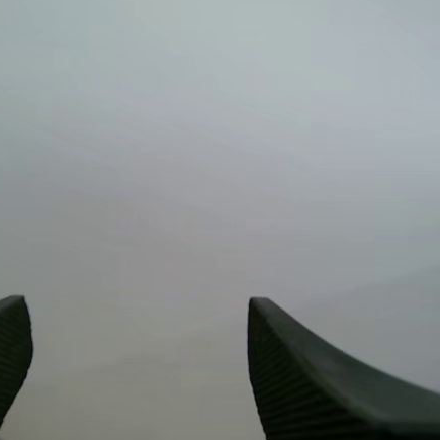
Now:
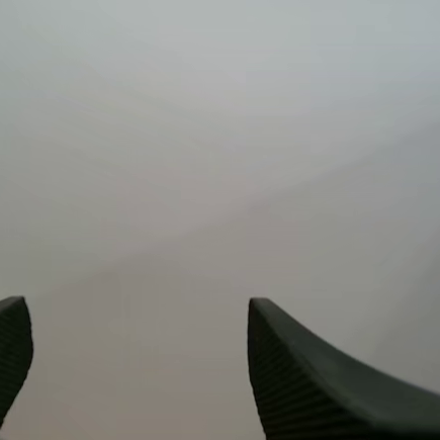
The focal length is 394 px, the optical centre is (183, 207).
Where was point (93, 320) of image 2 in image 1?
[110, 403]
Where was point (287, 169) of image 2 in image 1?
[315, 282]
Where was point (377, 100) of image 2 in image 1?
[426, 215]
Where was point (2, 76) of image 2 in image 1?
[22, 177]
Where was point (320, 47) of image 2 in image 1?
[362, 156]
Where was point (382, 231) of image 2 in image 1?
[418, 348]
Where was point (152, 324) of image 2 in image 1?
[166, 412]
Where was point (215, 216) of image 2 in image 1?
[234, 323]
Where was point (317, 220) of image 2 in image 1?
[344, 332]
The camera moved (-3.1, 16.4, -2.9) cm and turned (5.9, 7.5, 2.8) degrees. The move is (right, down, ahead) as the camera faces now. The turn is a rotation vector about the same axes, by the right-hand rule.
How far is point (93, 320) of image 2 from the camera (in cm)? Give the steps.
In image 1: (110, 403)
Lens distortion: small
Without the rotation = (110, 403) rotated by (-5.9, -7.5, -2.8) degrees = (60, 469)
Parallax in y = 469 - 320 = 149 px
Pixels from centre = 469 - 207 = 262 px
Depth = (focal length * move down - pixels from centre * move ahead) / parallax = (394 * 16.4 - 262 * (-2.9)) / 149 = (6461.6 - (-759.8)) / 149 = 7221.4 / 149 = 48.5 cm
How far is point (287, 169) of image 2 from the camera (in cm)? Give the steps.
In image 1: (315, 282)
Lens distortion: small
Without the rotation = (315, 282) rotated by (-5.9, -7.5, -2.8) degrees = (267, 316)
Parallax in y = 316 - 169 = 147 px
Pixels from centre = 316 - 207 = 109 px
Depth = (focal length * move down - pixels from centre * move ahead) / parallax = (394 * 16.4 - 109 * (-2.9)) / 147 = (6461.6 - (-316.1)) / 147 = 6777.7 / 147 = 46.1 cm
